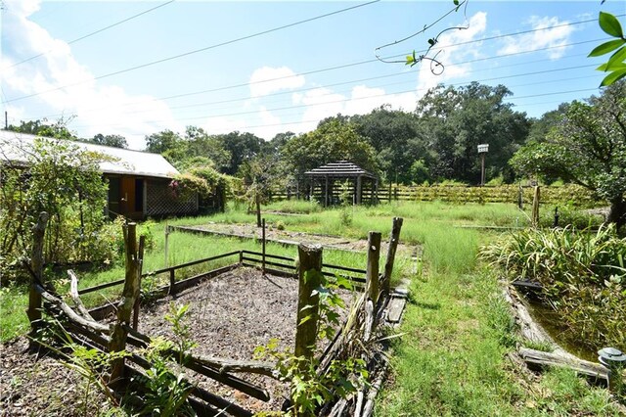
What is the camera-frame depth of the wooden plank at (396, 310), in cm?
393.8
